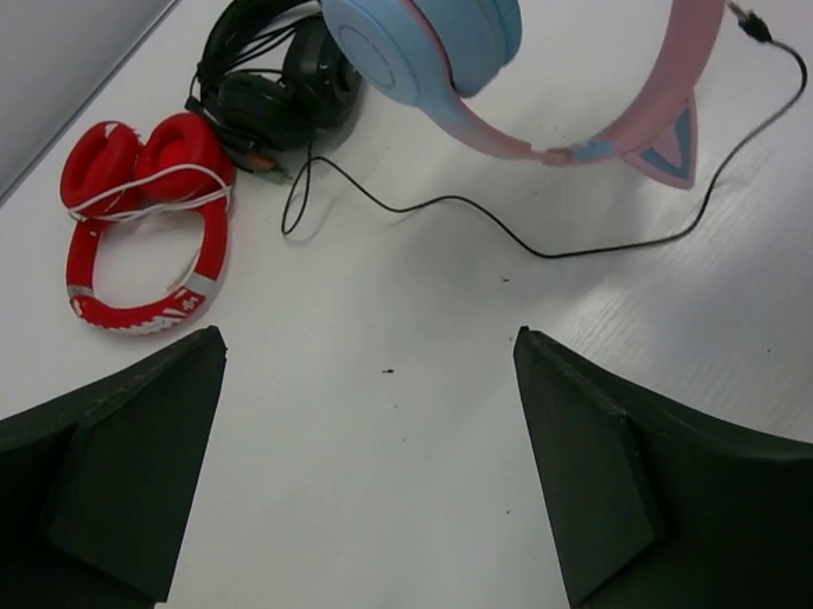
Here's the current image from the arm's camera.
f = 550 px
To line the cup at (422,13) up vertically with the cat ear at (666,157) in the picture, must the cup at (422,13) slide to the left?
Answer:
no
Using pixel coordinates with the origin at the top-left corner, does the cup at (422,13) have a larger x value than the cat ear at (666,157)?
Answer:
no
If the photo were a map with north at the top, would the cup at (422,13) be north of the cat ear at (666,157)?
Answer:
yes
